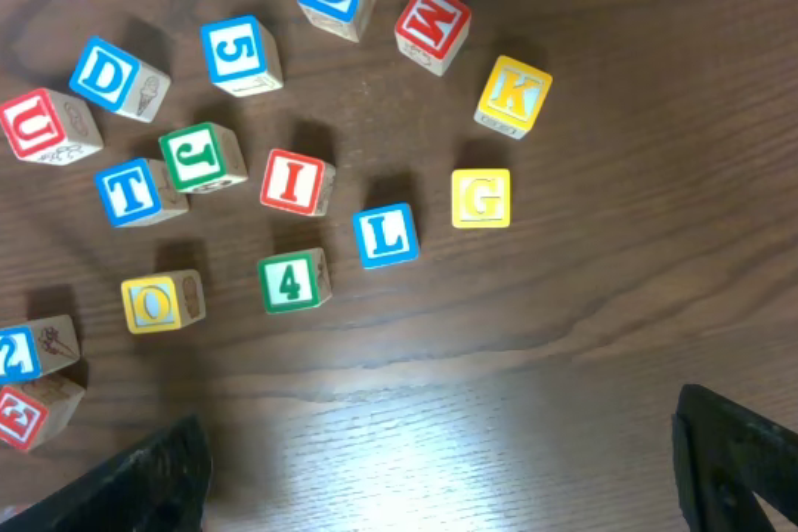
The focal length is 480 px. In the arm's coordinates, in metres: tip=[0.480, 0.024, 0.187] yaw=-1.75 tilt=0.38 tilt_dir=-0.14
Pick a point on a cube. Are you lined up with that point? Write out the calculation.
Cube: pixel (50, 130)
Going straight down, the gripper lands at: (432, 304)
Error right in the picture ~ -0.204 m
Error up in the picture ~ 0.097 m
Picture right, in the arm's axes = (cos(yaw), sin(yaw)) = (cos(-1.75), sin(-1.75)) = (-0.178, -0.984)
Picture up, in the arm's axes = (-sin(yaw), cos(yaw)) = (0.984, -0.178)
Move = error right * picture right + error up * picture up = -0.204 * (-0.178, -0.984) + 0.097 * (0.984, -0.178) = (0.132, 0.183) m
Goal = tip + move = (0.480, 0.024) + (0.132, 0.183) = (0.612, 0.207) m
Length of the move = sqrt(0.132**2 + 0.183**2) = 0.226 m
Lined up (within 0.02 m)? 0.226 >= 0.02, so no
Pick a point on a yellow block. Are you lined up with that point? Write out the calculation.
Yellow block: pixel (481, 185)
Going straight down, the gripper lands at: (432, 304)
Error right in the picture ~ 0.025 m
Error up in the picture ~ 0.068 m
Picture right, in the arm's axes = (cos(yaw), sin(yaw)) = (cos(-1.75), sin(-1.75)) = (-0.178, -0.984)
Picture up, in the arm's axes = (-sin(yaw), cos(yaw)) = (0.984, -0.178)
Move = error right * picture right + error up * picture up = 0.025 * (-0.178, -0.984) + 0.068 * (0.984, -0.178) = (0.062, -0.037) m
Goal = tip + move = (0.480, 0.024) + (0.062, -0.037) = (0.542, -0.013) m
Length of the move = sqrt(0.062**2 + (-0.037)**2) = 0.072 m
Lined up (within 0.02 m)? 0.072 >= 0.02, so no
